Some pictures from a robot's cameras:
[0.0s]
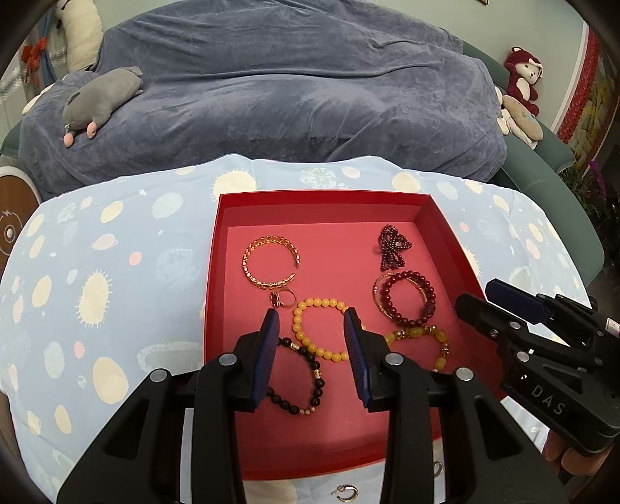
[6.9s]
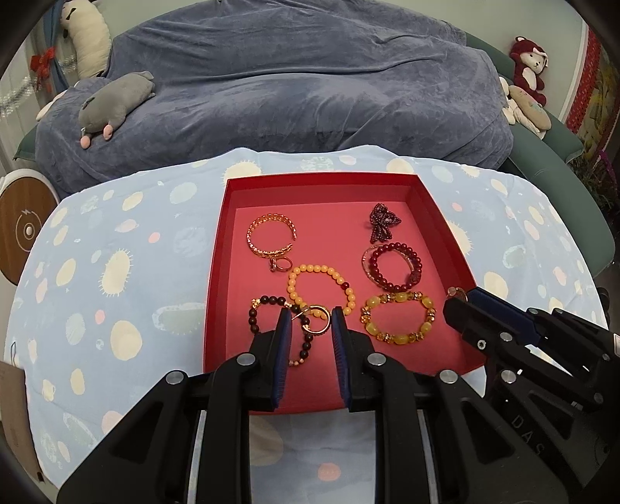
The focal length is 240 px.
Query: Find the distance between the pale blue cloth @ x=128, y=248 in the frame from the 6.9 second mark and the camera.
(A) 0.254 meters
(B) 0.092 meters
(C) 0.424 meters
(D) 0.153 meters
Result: A
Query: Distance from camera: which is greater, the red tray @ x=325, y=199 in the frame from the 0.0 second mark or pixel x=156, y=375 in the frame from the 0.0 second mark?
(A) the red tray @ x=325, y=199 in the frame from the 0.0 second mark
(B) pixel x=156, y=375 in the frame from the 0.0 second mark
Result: A
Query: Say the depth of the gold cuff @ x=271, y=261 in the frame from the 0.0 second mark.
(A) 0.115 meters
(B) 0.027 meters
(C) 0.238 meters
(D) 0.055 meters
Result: C
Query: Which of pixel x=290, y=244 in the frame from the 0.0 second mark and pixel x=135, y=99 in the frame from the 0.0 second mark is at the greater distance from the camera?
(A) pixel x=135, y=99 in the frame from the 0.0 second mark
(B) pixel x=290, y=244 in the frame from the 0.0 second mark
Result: A
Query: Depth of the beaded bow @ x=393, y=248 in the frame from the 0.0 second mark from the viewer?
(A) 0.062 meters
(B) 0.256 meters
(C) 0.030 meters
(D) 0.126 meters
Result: B
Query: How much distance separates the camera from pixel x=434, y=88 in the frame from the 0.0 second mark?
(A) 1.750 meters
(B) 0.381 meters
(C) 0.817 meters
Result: C
